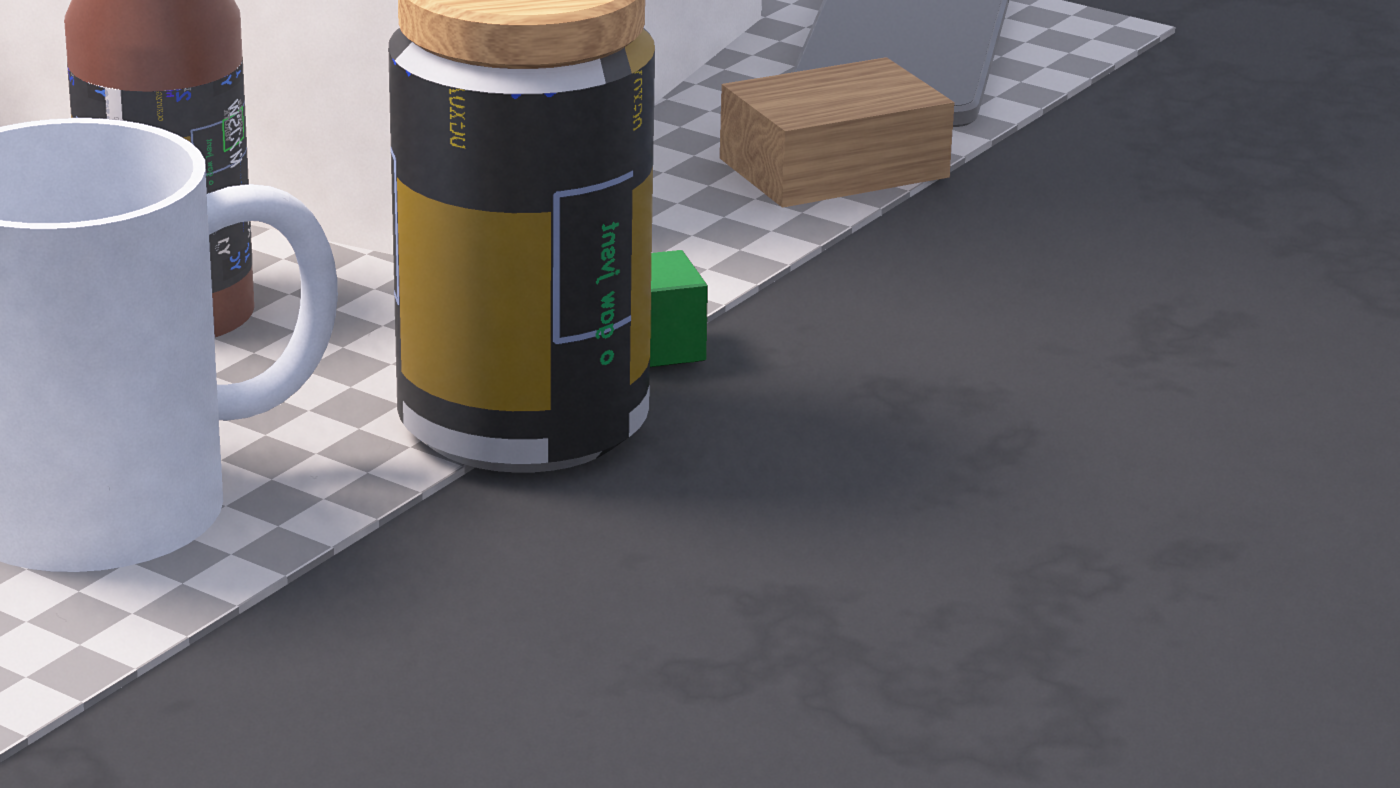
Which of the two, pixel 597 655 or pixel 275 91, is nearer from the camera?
pixel 597 655

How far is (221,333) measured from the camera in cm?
93.8

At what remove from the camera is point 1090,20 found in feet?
3.953

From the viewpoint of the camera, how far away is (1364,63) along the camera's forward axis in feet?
3.858

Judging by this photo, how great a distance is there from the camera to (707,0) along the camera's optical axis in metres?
1.143

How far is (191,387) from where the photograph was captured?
80.9 centimetres

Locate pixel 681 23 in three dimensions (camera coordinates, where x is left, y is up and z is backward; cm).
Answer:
(0.7, 13.5, -112.4)

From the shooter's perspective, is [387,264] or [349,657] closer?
[349,657]

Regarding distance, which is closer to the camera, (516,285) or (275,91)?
(516,285)

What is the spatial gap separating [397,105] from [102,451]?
12.3 centimetres

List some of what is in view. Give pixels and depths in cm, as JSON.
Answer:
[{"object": "mug", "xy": [125, 340], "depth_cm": 78.7}, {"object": "jar", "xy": [522, 227], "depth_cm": 82.5}]

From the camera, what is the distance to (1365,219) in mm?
1043

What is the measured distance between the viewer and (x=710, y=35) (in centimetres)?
115.3

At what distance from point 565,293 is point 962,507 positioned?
12.6cm

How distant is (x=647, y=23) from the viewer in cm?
109.5

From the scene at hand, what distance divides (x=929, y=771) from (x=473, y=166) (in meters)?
0.205

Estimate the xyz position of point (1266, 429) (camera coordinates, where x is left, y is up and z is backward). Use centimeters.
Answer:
(-16.6, -1.0, -90.4)

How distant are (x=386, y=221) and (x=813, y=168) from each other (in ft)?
0.482
